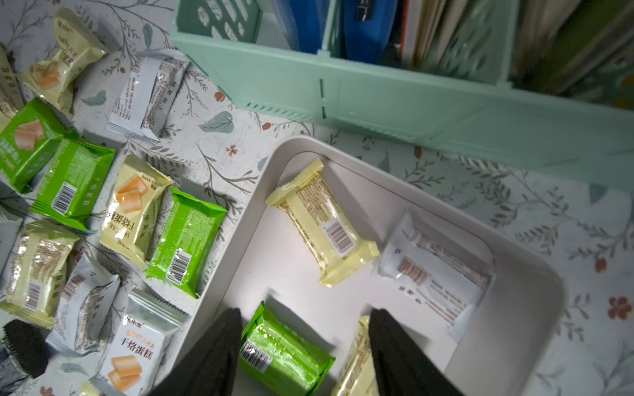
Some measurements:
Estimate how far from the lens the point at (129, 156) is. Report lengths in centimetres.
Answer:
20.5 cm.
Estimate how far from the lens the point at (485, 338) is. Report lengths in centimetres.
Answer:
15.6 cm.
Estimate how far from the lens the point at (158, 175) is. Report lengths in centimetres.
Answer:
19.9 cm.
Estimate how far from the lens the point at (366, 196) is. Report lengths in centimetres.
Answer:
18.6 cm.
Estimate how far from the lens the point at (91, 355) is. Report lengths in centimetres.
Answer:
21.3 cm.
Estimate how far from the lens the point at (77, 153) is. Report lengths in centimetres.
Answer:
20.7 cm.
